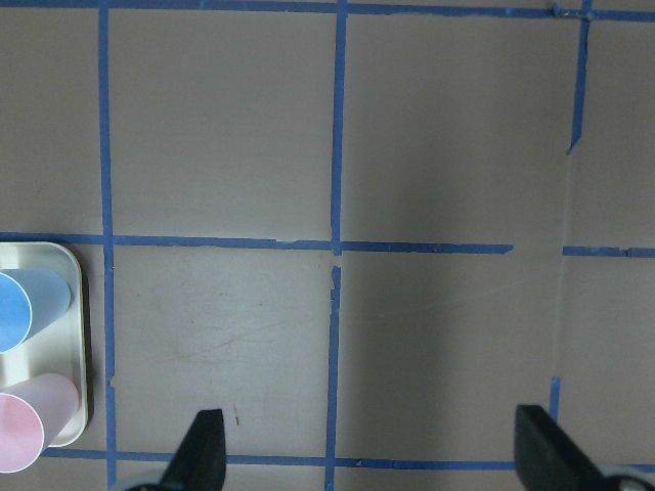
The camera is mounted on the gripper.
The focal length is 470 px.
Compared with the jaws, the cup @ [37, 406] is off to the left.
The approach-axis offset between the TCP and the cup @ [37, 406] is 26.0cm.
